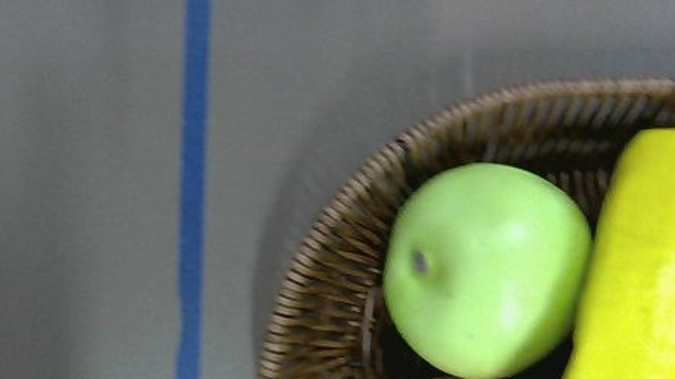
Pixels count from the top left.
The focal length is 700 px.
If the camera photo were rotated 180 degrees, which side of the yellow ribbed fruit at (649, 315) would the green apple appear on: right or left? Right.
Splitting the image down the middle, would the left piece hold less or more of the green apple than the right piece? Less.
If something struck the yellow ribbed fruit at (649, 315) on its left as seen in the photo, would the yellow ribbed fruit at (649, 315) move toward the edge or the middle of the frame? The edge.
